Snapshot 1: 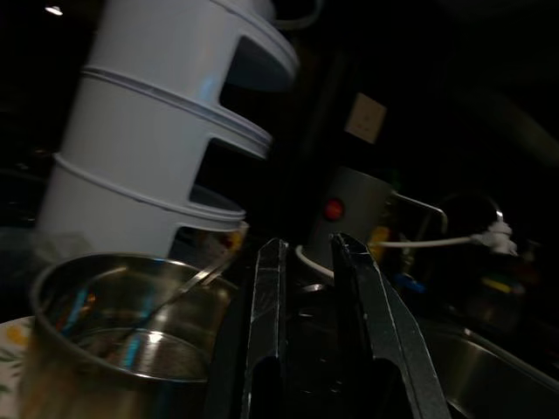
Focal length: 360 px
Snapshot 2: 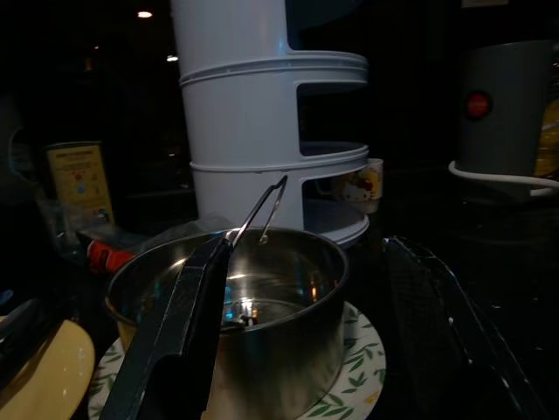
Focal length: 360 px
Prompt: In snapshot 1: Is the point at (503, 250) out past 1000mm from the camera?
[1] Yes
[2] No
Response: [2]

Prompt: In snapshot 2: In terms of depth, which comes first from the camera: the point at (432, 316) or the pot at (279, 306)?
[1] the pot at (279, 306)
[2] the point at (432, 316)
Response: [2]

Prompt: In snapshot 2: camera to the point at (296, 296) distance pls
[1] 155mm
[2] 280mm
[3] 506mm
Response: [2]

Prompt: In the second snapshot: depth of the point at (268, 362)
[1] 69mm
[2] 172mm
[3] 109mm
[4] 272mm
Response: [2]

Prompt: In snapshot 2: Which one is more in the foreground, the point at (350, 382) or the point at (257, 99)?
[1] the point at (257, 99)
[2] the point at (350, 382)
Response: [2]

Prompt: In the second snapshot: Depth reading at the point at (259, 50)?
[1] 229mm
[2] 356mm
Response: [2]

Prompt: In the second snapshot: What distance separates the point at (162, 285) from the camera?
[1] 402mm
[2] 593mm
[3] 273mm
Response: [3]

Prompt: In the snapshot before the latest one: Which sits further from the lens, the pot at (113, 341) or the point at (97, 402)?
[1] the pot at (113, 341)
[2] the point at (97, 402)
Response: [1]

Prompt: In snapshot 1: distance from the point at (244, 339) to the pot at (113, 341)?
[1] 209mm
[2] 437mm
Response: [1]

